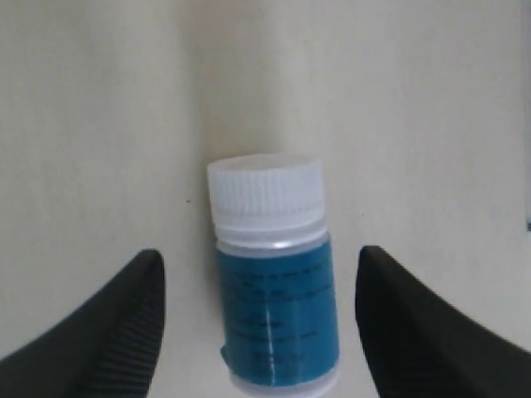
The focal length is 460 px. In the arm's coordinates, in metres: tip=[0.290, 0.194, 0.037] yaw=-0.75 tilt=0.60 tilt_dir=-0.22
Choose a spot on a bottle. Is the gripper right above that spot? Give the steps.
Bottle: at (276, 308)
Spot straight below the gripper: (230, 261)
Gap right in the image ≈ 0.010 m
Gap up in the image ≈ -0.012 m
Image right, in the arm's axes = (cos(yaw), sin(yaw)) = (cos(-0.75), sin(-0.75)) = (0.732, -0.682)
Image up, in the arm's axes = (-sin(yaw), cos(yaw)) = (0.682, 0.732)
Move = gap right × image right + gap up × image up = 0.010 × (0.732, -0.682) + (-0.012) × (0.682, 0.732) = (-0.001, -0.016) m
New position = tip + move = (0.290, 0.194) + (-0.001, -0.016) = (0.289, 0.178) m
Distance to move = √((-0.001)² + (-0.016)²) = 0.016 m
Lined up (within 0.02 m)? 0.016 < 0.02, so yes
